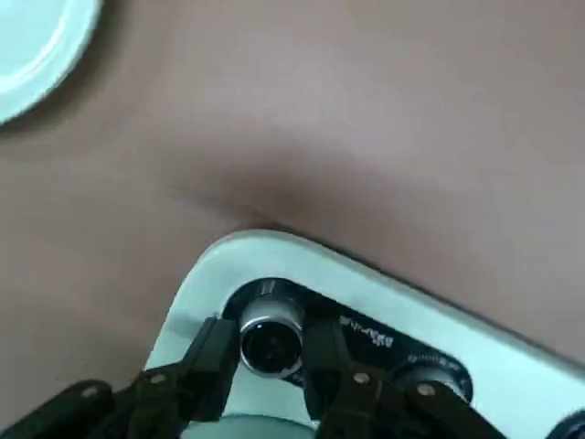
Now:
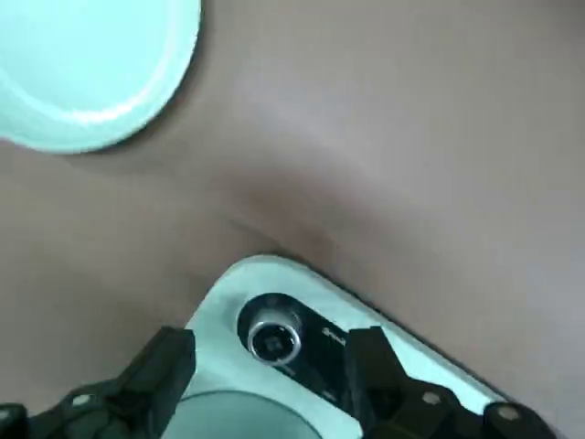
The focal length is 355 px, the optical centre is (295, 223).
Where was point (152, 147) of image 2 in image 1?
[86, 117]
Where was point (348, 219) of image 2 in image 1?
[352, 171]
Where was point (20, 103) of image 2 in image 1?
out of view
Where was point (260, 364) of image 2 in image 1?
[264, 379]
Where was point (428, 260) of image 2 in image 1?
[462, 209]
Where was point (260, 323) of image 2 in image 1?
[251, 320]
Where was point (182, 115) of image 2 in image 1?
[116, 68]
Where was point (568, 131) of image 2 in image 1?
out of view
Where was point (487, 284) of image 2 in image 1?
[543, 230]
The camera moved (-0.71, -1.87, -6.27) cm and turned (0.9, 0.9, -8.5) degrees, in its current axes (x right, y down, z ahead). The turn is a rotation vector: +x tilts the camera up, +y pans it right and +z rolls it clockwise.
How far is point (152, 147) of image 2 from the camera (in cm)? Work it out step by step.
Match in image 1: (86, 117)
Lens distortion: small
Corrected for the turn = (86, 117) rotated by (-0.9, -0.9, 8.5) degrees = (97, 92)
Shift in x = 97 - 152 = -55 px
Pixels from centre = 97 - 295 = -198 px
Depth = (focal length · move right - pixels from centre · move ahead) / shift = (355 · (-0.71) - (-198) · (-6.27)) / (-55) = (-252.05 - 1241.46) / (-55) = -1493.51 / (-55) = 27.2 cm
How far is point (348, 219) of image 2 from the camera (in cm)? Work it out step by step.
Match in image 1: (352, 171)
Lens distortion: small
Corrected for the turn = (352, 171) rotated by (-0.9, -0.9, 8.5) degrees = (353, 185)
Shift in y = 185 - 219 = -34 px
Pixels from centre = 185 - 223 = -38 px
Depth = (focal length · move down - pixels from centre · move ahead) / shift = (355 · (-1.87) - (-38) · (-6.27)) / (-34) = (-663.85 - 238.26) / (-34) = -902.11 / (-34) = 26.5 cm
